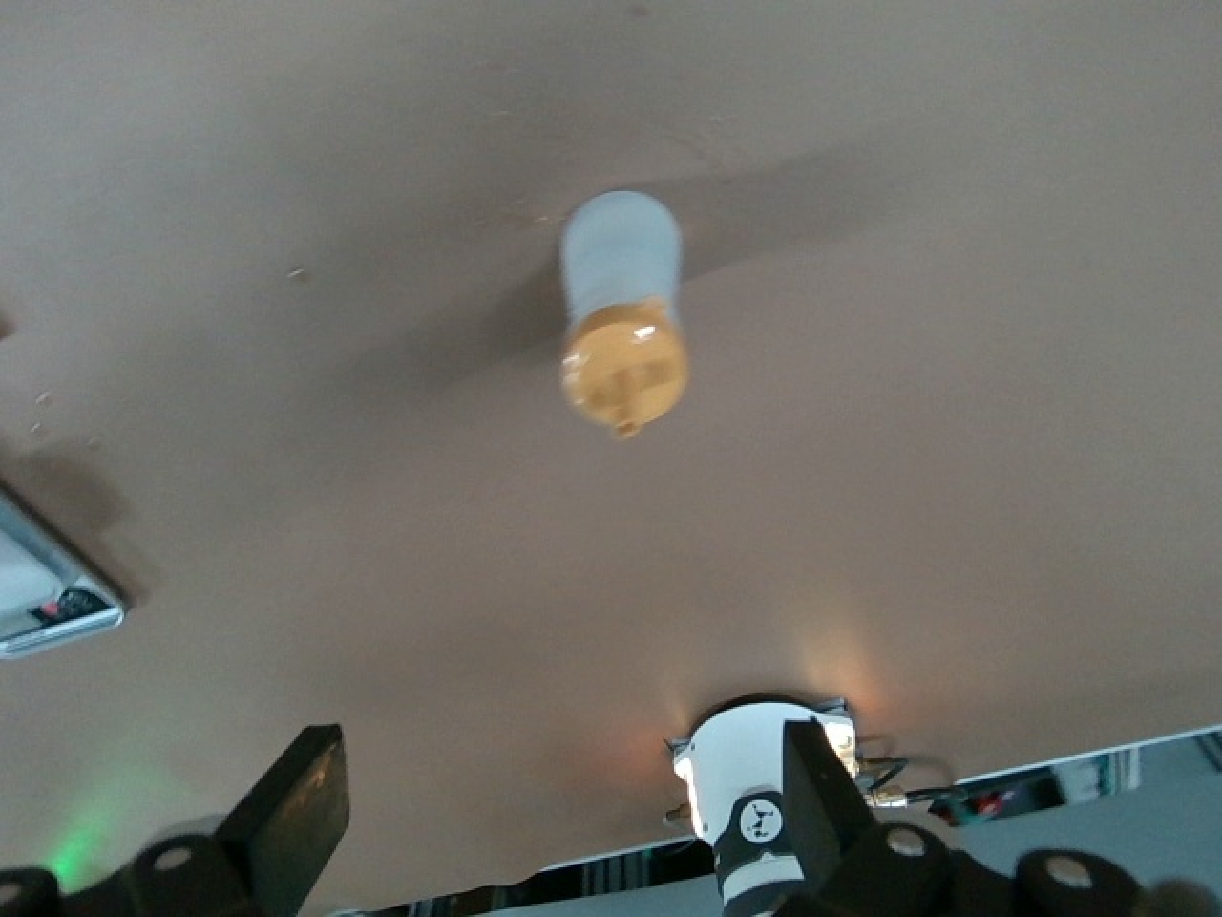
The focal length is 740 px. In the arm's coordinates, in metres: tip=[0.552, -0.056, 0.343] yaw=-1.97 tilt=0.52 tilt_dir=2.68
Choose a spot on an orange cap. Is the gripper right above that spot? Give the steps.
Orange cap: pixel (625, 369)
Going straight down, the gripper lands at: (598, 334)
Error right in the picture ≈ 0.012 m
Error up in the picture ≈ -0.015 m
Picture right, in the arm's axes = (cos(yaw), sin(yaw)) = (cos(-1.97), sin(-1.97)) = (-0.389, -0.921)
Picture up, in the arm's axes = (-sin(yaw), cos(yaw)) = (0.921, -0.389)
Move = error right × picture right + error up × picture up = 0.012 × (-0.389, -0.921) + (-0.015) × (0.921, -0.389) = (-0.018, -0.005) m
New position = tip + move = (0.552, -0.056) + (-0.018, -0.005) = (0.534, -0.061) m
Length of the move = √((-0.018)² + (-0.005)²) = 0.019 m
Lined up (within 0.02 m)? 0.019 < 0.02, so yes
